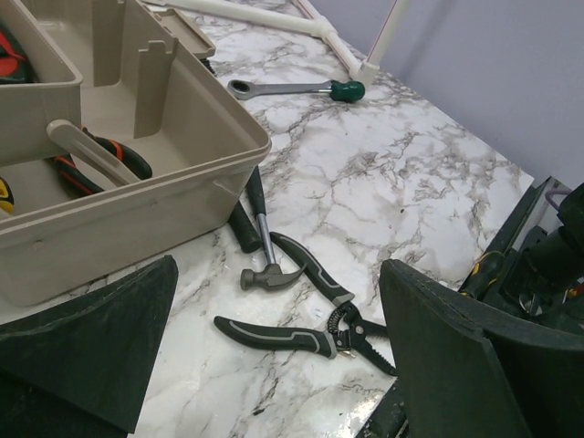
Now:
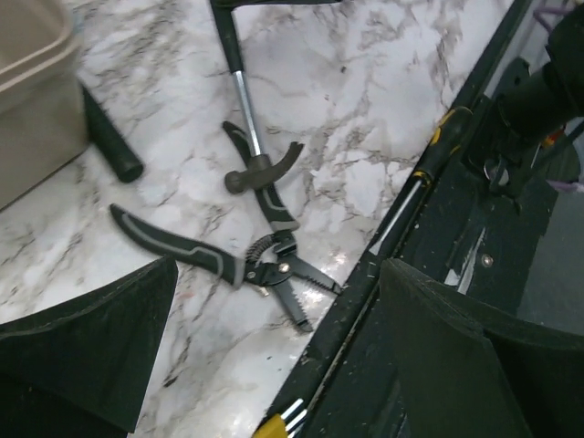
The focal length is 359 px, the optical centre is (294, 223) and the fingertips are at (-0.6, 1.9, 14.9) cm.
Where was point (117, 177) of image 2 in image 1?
[240, 248]
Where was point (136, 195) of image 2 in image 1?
[250, 263]
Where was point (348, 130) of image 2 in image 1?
[406, 252]
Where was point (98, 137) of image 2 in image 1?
[234, 219]
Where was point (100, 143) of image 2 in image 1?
[234, 224]
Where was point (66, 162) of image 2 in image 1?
[208, 231]
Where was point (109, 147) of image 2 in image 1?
[241, 226]
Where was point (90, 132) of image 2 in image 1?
[231, 215]
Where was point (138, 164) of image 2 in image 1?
[259, 240]
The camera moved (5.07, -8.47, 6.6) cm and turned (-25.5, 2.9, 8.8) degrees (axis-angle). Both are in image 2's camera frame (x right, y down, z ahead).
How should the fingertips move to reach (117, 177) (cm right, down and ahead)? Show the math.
Same point in image 1: (240, 248)
Lens distortion: small
Without the rotation = (240, 248) rotated by (25.5, -2.9, -8.8) degrees = (209, 92)
Shift in x = 209 - 117 = 92 px
Pixels from centre = 209 - 294 = -85 px
Depth = (focal length * move right - pixels from centre * move ahead) / shift = (359 * 5.07 - (-85) * 6.6) / 92 = (1820.13 - (-561)) / 92 = 2381.13 / 92 = 25.9 cm
Right of the camera = (x - centre x) * depth / focal length = (117 - 294) * 25.9 / 359 = -12.8 cm
Down from the camera = (y - centre y) * depth / focal length = (177 - 223) * 25.9 / 359 = -3.3 cm
Offset = (right, down, depth) - fingertips = (-12.8, -3.3, 25.9) - (-0.6, 1.9, 14.9) = (-12.2, -5.2, 11.0) cm
Would the fingertips close on that exact spot? no
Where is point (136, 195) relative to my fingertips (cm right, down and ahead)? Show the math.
Same point in image 1: (250, 263)
Lens distortion: small
Without the rotation = (250, 263) rotated by (25.5, -2.9, -8.8) degrees = (223, 107)
Shift in y = 107 - 195 = -88 px
Pixels from centre = 107 - 223 = -116 px
Depth = (focal length * move down - pixels from centre * move ahead) / shift = (359 * (-8.47) - (-116) * 6.6) / (-88) = (-3040.73 - (-765.6)) / (-88) = -2275.13 / (-88) = 25.9 cm
Right of the camera = (x - centre x) * depth / focal length = (136 - 294) * 25.9 / 359 = -11.4 cm
Down from the camera = (y - centre y) * depth / focal length = (195 - 223) * 25.9 / 359 = -2.0 cm
Offset = (right, down, depth) - fingertips = (-11.4, -2.0, 25.9) - (-0.6, 1.9, 14.9) = (-10.8, -3.9, 11.0) cm
Would the fingertips close on that exact spot? no
